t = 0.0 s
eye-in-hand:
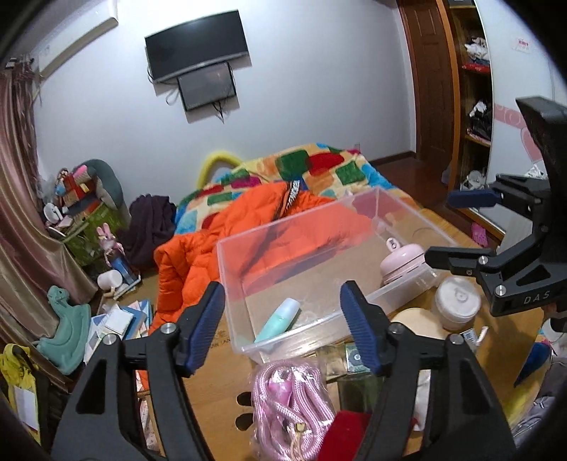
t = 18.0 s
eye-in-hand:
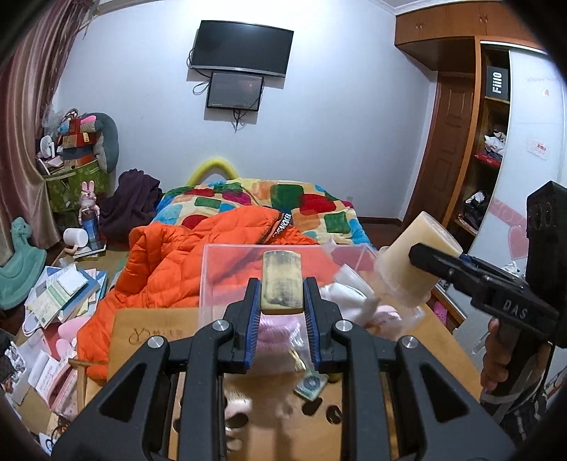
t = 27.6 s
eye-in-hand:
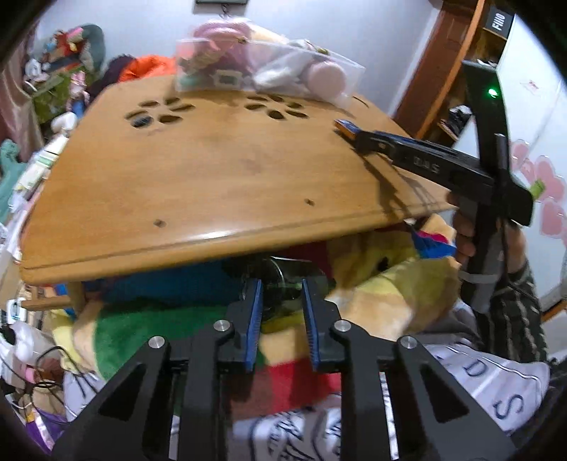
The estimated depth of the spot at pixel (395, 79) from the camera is 175.7 cm.
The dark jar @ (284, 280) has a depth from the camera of 12.4 cm.
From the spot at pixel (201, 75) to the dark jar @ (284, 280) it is 25.1 cm.
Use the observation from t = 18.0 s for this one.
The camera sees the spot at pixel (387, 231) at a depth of 225.1 cm.
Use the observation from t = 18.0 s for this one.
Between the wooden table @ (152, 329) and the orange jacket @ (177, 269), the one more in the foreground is the wooden table.
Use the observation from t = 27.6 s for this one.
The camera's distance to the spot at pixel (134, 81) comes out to 22.5 cm.
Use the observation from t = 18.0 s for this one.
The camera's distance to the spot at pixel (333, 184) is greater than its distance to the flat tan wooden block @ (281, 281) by 189.0 cm.
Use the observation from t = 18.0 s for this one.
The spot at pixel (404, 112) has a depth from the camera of 176.5 cm.
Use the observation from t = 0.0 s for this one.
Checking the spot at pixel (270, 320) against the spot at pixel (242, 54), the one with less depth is the spot at pixel (270, 320).
